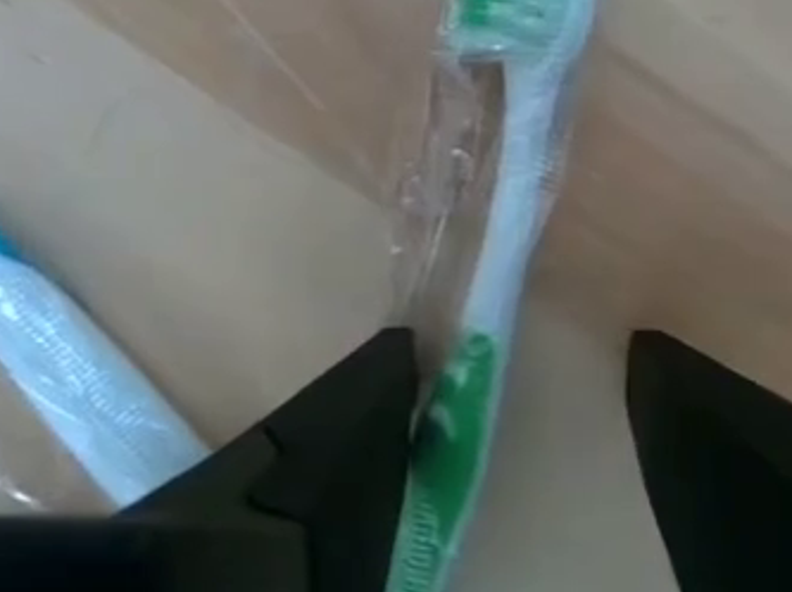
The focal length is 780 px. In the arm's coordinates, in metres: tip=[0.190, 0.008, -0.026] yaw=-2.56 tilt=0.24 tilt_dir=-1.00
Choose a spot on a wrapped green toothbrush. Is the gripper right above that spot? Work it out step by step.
Wrapped green toothbrush: pixel (498, 250)
Spot straight below the gripper: (523, 360)
Error right in the image: about -0.004 m
Error up in the image: about 0.017 m
Image right, in the arm's axes = (cos(yaw), sin(yaw)) = (cos(-2.56), sin(-2.56)) = (-0.836, -0.549)
Image up, in the arm's axes = (-sin(yaw), cos(yaw)) = (0.549, -0.836)
Move = error right * image right + error up * image up = -0.004 * (-0.836, -0.549) + 0.017 * (0.549, -0.836) = (0.013, -0.012) m
Goal = tip + move = (0.190, 0.008) + (0.013, -0.012) = (0.203, -0.004) m
Distance to move = sqrt(0.013^2 + (-0.012)^2) = 0.018 m
Lined up (within 0.02 m)? 0.018 < 0.02, so yes
